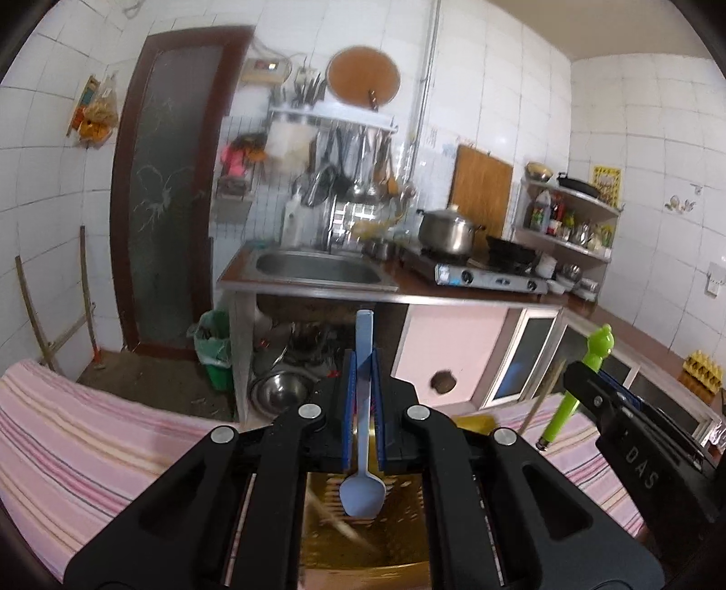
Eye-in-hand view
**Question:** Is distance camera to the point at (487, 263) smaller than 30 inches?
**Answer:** no

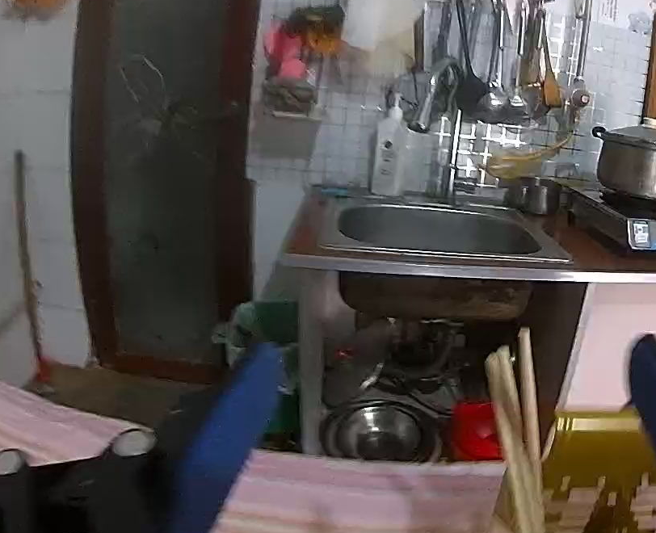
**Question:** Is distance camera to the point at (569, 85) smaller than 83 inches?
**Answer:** yes

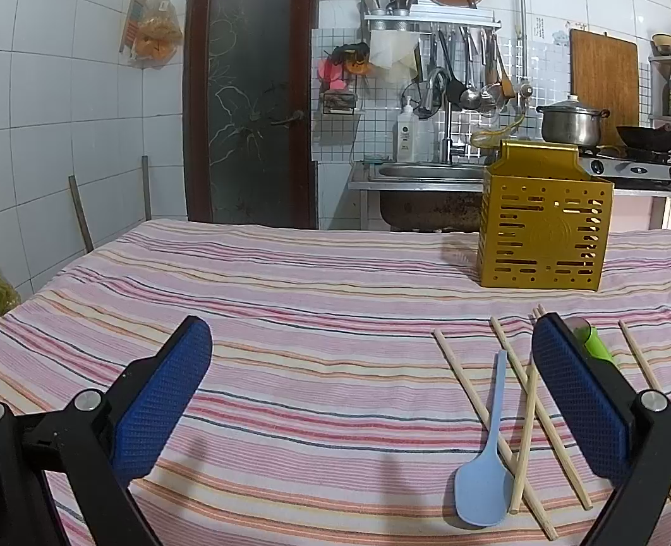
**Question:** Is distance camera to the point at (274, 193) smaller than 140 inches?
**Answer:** yes

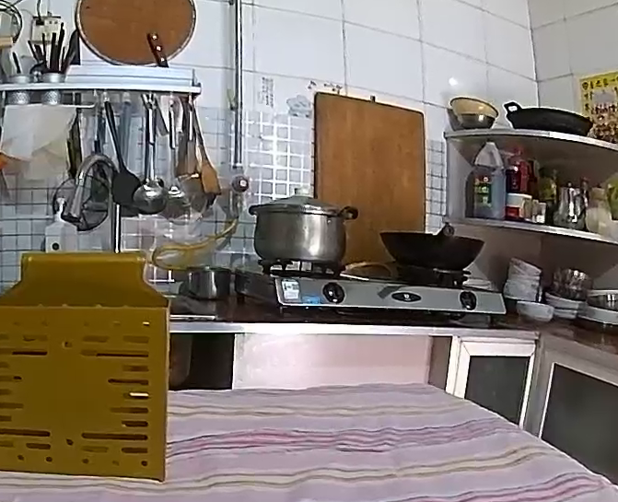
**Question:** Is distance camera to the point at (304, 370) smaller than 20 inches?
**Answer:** no

